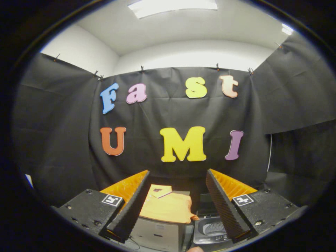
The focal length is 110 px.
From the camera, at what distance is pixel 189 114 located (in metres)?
0.827

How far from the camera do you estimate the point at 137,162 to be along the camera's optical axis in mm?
908

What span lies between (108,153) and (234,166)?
3.758 feet

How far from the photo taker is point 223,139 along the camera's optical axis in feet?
2.480

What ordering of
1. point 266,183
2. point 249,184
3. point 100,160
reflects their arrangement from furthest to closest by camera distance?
point 100,160 → point 249,184 → point 266,183

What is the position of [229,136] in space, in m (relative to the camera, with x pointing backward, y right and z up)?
(-0.746, 0.453, -0.091)

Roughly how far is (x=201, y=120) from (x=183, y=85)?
37.2 centimetres

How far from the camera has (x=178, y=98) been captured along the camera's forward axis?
2.838ft

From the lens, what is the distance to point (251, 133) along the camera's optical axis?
0.684 meters

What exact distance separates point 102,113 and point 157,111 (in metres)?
0.649

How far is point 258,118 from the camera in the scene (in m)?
0.645

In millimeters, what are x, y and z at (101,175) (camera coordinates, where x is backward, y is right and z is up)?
(-975, -759, -619)

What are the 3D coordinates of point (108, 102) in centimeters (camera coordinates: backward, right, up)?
(-101.7, -61.1, 27.9)

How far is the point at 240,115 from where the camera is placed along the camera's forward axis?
730 millimetres

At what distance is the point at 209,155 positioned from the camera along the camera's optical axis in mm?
773

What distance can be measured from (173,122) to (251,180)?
0.841 m

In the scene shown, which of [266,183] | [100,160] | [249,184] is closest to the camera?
[266,183]

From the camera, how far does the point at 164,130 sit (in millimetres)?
859

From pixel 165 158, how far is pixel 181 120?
354mm

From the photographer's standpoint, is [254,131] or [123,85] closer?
[254,131]

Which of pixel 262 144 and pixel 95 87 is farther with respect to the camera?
pixel 95 87

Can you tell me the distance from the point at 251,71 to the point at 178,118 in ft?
2.913

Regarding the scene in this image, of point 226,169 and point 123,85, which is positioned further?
point 123,85
